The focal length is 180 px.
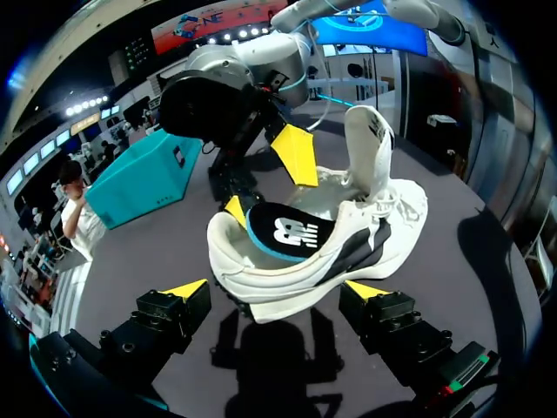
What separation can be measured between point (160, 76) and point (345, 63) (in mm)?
5247

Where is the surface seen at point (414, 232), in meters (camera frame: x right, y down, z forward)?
(0.159, 0.023, 0.168)

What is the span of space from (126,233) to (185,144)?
313 mm

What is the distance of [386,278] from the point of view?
0.605 ft

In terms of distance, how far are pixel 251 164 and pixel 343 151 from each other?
0.231 metres

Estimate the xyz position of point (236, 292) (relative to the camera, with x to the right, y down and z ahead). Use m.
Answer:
(-0.035, 0.068, 0.146)

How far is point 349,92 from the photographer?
3024 mm

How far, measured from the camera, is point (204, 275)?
238mm

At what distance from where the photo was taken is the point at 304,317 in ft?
0.579

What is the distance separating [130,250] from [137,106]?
6426 mm

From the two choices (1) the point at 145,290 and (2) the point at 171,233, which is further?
(2) the point at 171,233

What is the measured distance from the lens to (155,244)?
30.3 centimetres

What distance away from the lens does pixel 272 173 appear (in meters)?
0.394

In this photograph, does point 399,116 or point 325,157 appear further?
point 399,116

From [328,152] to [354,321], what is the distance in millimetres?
406

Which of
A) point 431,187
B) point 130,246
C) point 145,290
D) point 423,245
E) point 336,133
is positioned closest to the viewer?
point 423,245

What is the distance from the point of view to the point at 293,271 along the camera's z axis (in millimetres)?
135

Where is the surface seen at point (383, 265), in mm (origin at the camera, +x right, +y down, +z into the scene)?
(114, 55, 168)

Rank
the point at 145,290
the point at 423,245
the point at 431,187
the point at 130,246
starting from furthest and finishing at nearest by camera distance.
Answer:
the point at 130,246 > the point at 431,187 > the point at 145,290 > the point at 423,245

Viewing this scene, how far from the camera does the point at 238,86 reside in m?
0.139

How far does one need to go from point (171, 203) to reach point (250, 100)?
1.140ft

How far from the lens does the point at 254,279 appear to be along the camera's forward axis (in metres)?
0.136

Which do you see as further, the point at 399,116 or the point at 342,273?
the point at 399,116
